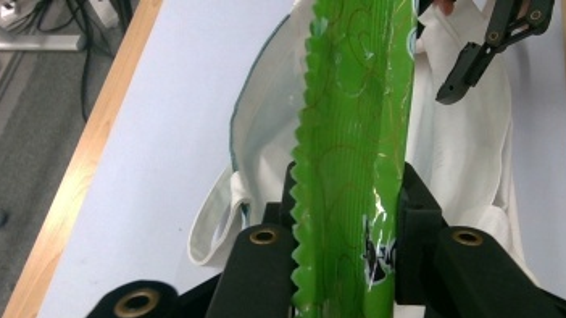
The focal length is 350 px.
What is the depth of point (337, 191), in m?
0.09
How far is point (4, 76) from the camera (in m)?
1.47
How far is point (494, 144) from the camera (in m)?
0.30
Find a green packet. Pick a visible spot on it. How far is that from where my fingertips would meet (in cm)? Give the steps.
Where the fingertips would meet: pixel (337, 178), depth ≈ 10.8 cm
Green packet: pixel (352, 133), depth ≈ 8.8 cm
Forward = object depth - fingertip depth = 8.8 - 10.8 = -2.0 cm
Right of the fingertips ≈ 0.3 cm
Down from the fingertips ≈ -1.1 cm
Total distance = √(forward² + right² + down²) = √((-2.0)² + 0.3² + (-1.1)²) = 2.3 cm
